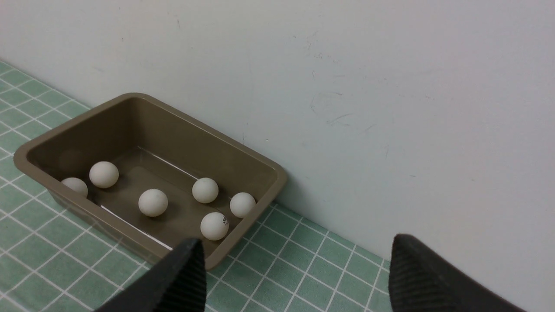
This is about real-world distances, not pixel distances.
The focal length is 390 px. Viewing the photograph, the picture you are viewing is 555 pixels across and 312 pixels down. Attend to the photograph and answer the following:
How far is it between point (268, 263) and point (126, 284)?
188 mm

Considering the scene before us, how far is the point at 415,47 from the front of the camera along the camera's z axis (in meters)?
0.436

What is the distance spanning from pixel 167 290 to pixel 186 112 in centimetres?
58.4

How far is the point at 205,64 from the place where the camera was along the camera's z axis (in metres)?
0.572

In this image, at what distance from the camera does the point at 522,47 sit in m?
0.392

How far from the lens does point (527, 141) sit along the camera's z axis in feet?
1.438

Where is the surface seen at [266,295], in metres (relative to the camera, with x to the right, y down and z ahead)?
(-0.026, 0.177, 0.526)

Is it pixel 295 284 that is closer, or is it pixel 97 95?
pixel 295 284

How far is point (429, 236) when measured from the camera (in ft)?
1.856

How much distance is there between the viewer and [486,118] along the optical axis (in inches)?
17.52

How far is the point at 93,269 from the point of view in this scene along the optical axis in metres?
0.495

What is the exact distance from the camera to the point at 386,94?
18.86 inches

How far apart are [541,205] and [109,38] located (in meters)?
0.655

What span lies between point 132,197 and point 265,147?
214 mm

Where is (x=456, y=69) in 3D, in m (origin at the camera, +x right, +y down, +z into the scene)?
(0.186, -0.101, 0.430)

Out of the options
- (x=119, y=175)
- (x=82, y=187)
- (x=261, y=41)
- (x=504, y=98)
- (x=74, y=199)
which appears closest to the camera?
(x=504, y=98)

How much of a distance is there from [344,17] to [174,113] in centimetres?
30.9

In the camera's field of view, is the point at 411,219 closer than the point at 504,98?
No

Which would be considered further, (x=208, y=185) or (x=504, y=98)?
(x=208, y=185)

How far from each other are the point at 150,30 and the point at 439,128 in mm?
426

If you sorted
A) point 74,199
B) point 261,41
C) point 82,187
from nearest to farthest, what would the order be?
point 74,199 → point 261,41 → point 82,187

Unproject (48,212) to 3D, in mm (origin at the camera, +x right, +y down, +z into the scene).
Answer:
(-324, 67, 541)

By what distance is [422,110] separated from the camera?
47.1 centimetres
